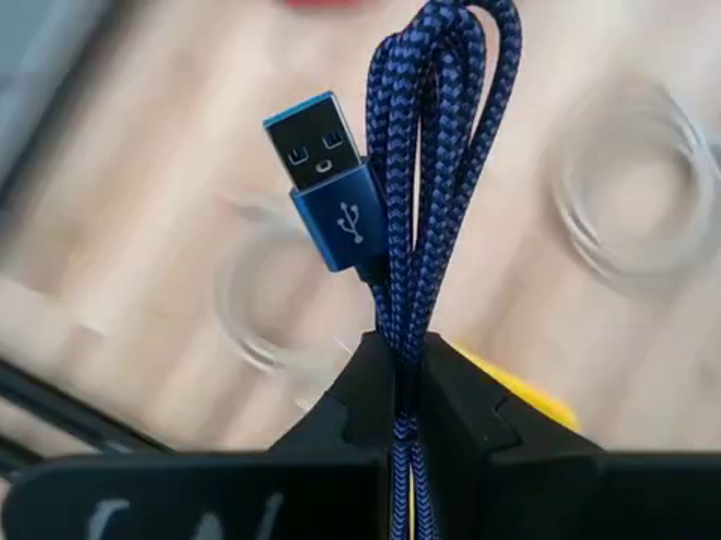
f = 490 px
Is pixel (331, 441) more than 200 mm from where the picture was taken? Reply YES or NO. NO
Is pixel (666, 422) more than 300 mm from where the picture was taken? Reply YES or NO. YES
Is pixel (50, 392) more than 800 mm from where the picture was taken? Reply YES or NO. NO
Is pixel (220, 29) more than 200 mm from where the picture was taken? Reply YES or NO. YES
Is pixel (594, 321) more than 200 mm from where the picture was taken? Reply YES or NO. YES
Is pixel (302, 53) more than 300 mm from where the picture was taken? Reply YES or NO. YES
